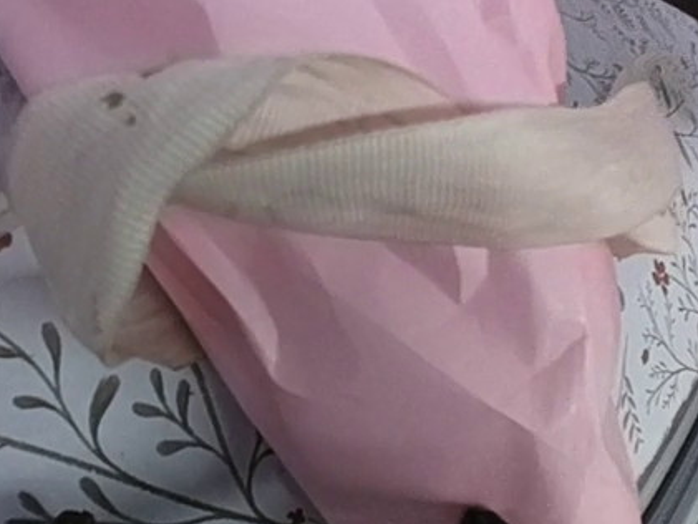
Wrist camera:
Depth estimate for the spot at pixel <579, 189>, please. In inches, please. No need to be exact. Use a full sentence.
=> Measured from the camera, the spot at pixel <579, 189> is 3 in away.
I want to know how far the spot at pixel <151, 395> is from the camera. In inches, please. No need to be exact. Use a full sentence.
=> From the viewpoint of this photo, the spot at pixel <151, 395> is 4 in away.
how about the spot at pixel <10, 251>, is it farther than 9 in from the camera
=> no
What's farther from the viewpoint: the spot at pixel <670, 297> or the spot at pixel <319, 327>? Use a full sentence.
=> Of the spot at pixel <670, 297> and the spot at pixel <319, 327>, the one farther from the camera is the spot at pixel <670, 297>.
